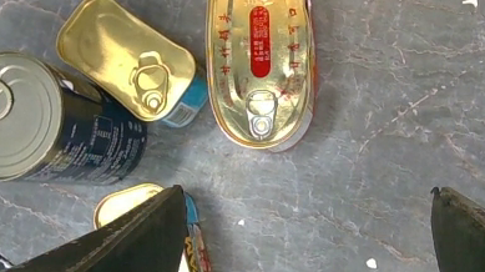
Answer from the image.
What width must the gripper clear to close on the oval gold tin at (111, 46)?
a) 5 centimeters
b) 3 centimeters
a
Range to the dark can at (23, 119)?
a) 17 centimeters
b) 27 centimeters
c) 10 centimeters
b
